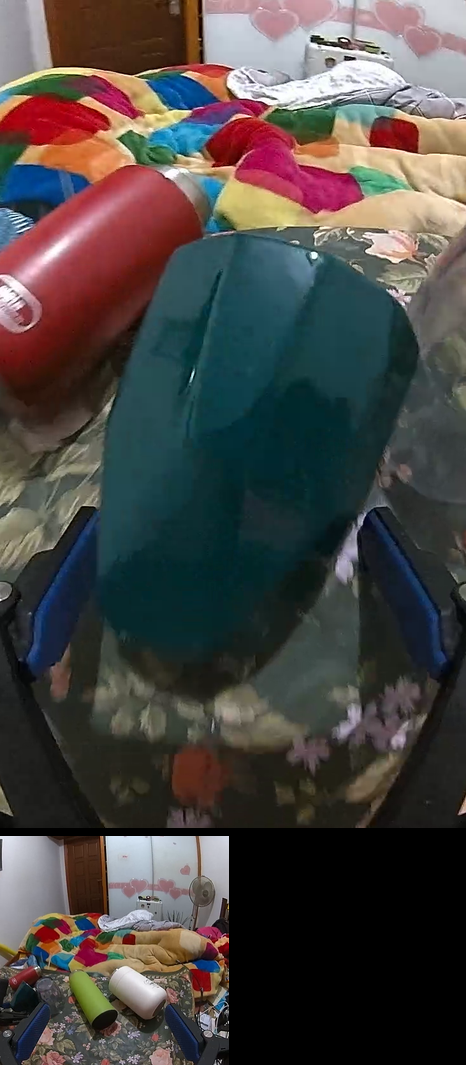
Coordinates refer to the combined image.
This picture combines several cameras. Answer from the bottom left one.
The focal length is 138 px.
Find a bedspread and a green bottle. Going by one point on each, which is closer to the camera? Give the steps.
Bedspread: pixel (101, 1058), depth ≈ 23.8 cm
Green bottle: pixel (92, 997), depth ≈ 30.4 cm
Compare the depths: 23.8 < 30.4
Closer to the camera: bedspread
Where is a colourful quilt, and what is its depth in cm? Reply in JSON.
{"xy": [110, 943], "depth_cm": 82.5}
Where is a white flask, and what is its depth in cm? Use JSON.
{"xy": [139, 992], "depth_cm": 28.4}
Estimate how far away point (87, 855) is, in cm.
204.4
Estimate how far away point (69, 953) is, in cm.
77.5
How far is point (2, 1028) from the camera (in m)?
0.204
